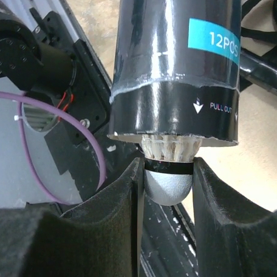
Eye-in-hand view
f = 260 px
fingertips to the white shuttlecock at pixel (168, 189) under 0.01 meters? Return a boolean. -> false
